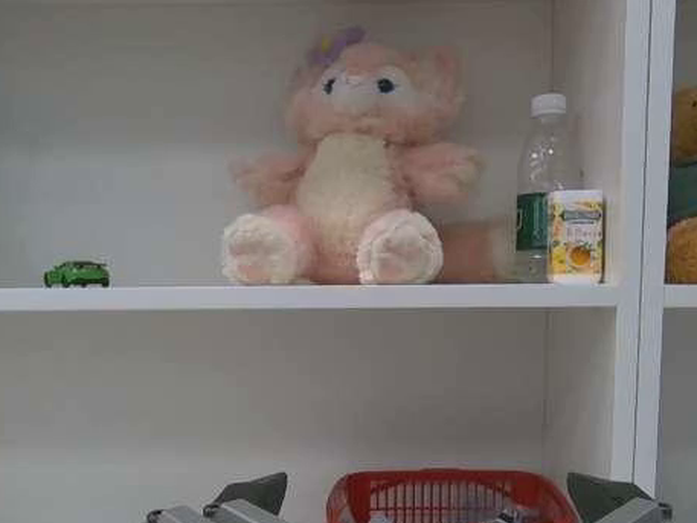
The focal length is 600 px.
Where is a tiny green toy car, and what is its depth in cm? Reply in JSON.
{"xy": [78, 275], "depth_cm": 53.5}
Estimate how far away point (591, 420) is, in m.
0.555
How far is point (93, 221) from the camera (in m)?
0.714
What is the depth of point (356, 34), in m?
0.623
